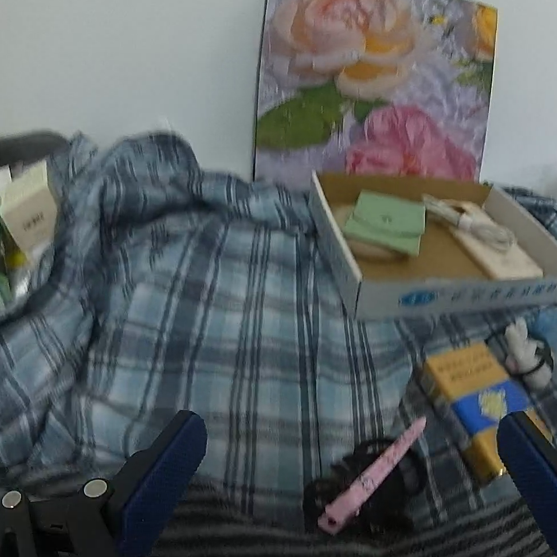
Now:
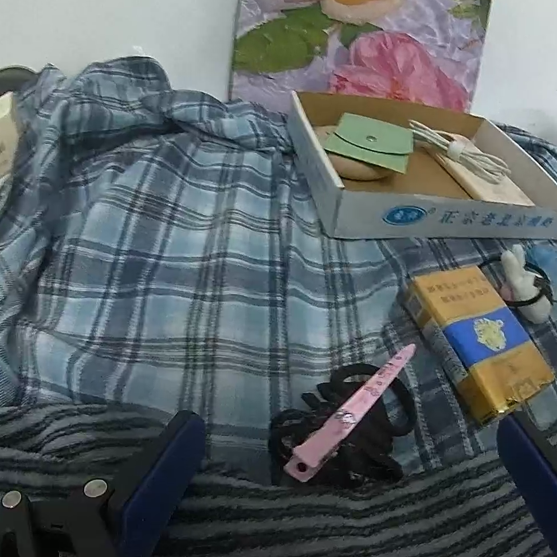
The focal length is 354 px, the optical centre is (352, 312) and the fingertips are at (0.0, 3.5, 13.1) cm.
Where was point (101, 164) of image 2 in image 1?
[138, 242]
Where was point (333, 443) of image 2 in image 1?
[356, 503]
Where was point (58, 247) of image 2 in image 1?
[104, 322]
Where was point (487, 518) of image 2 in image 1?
out of view
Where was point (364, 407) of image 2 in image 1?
[383, 472]
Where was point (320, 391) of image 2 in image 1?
[346, 461]
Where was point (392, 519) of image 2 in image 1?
out of view
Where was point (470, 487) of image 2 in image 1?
[471, 536]
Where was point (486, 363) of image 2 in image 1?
[488, 431]
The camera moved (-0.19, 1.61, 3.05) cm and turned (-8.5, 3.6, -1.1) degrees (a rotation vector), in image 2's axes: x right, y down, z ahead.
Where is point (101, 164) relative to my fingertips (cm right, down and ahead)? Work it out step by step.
Same point in image 1: (138, 242)
Lens distortion: too large to triangulate
Depth ≈ 21.4 cm
Right of the camera ≈ -20.4 cm
Down from the camera ≈ -12.0 cm
From the fingertips = (right, down, depth) - fingertips = (-20.4, -12.0, 21.4) - (0.0, 3.5, 13.1) = (-20.4, -15.5, 8.3) cm
Is that point where the fingertips would close? no
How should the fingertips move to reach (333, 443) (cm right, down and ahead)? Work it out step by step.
Same point in image 1: (356, 503)
Lens distortion: too large to triangulate
Depth ≈ 11.4 cm
Right of the camera ≈ -0.7 cm
Down from the camera ≈ 4.5 cm
From the fingertips = (right, down, depth) - fingertips = (-0.7, 4.5, 11.4) - (0.0, 3.5, 13.1) = (-0.7, 1.0, -1.7) cm
Is that point where the fingertips would close? yes
